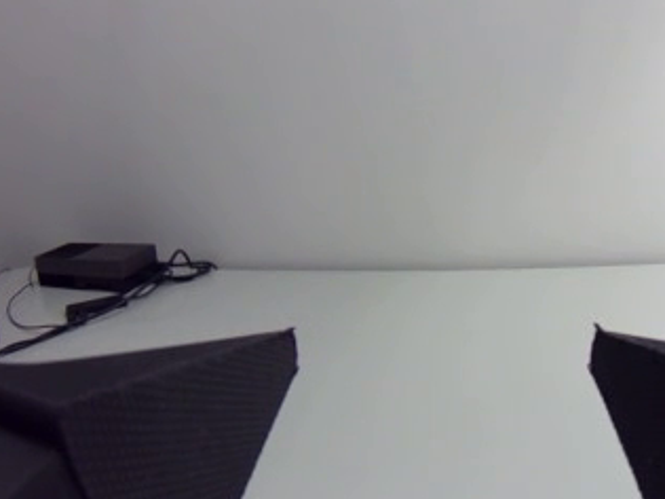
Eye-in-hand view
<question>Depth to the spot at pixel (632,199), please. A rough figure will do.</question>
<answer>27 in</answer>
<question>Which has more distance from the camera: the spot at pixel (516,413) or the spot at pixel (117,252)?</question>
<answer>the spot at pixel (117,252)</answer>
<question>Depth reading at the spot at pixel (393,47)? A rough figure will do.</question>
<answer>28 in</answer>
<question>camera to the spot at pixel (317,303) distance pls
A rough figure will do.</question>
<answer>27 in</answer>
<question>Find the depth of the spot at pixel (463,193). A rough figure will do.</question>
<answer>30 in</answer>
